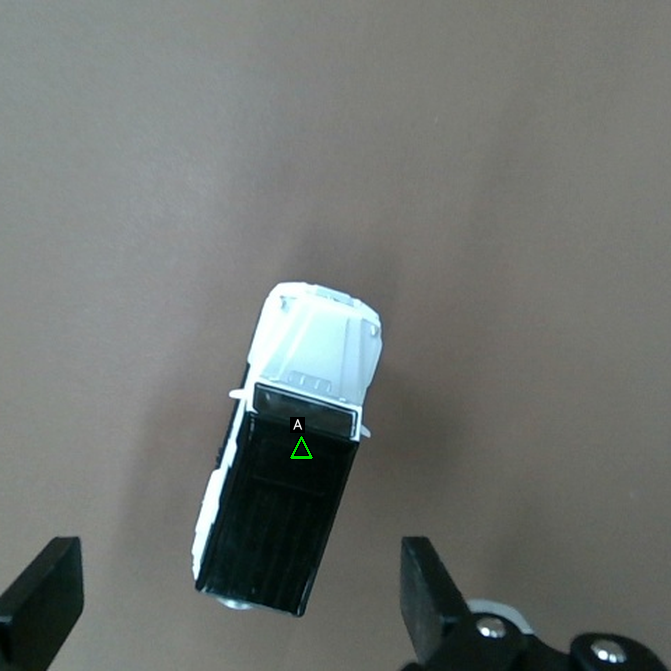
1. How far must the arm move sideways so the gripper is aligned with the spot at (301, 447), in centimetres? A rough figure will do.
2 centimetres to the right
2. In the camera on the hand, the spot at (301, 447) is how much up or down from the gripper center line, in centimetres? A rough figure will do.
2 centimetres up
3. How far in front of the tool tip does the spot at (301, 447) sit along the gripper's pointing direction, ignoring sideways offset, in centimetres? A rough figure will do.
4 centimetres
